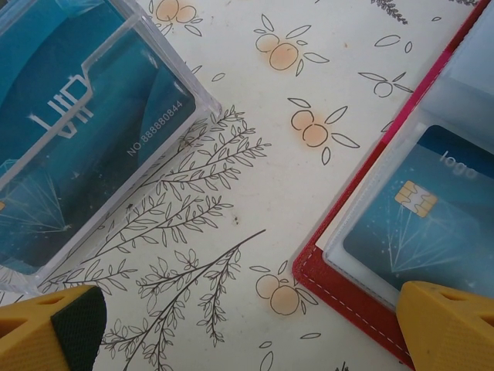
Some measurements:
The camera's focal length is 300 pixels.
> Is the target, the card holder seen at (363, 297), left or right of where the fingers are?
right
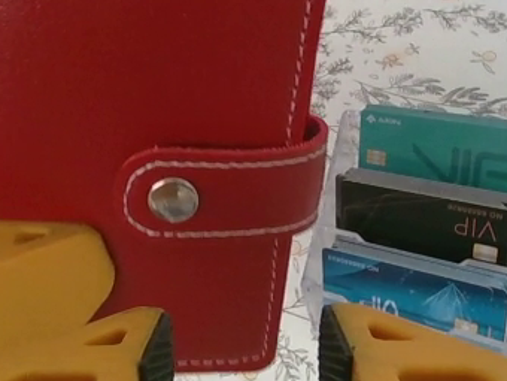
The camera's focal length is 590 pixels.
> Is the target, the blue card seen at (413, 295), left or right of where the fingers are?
right
